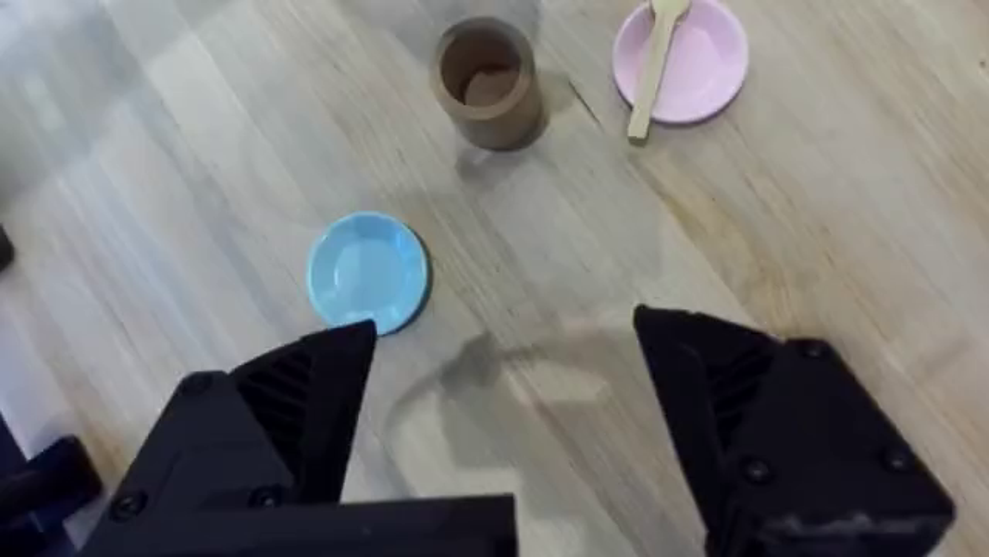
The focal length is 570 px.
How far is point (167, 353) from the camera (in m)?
0.381
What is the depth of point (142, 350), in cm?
38.3
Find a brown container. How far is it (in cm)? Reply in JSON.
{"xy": [487, 81], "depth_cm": 35.9}
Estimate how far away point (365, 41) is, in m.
0.377
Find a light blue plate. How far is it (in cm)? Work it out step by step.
Pixel: (368, 273)
Edges: (308, 260), (430, 282)
Size in the image = √((430 - 308)² + (282 - 260)²) = 124 px
Real size ≈ 8.2 cm
Depth = focal length × real size / size in the image = 570 × 8.2 / 124 = 37.7 cm
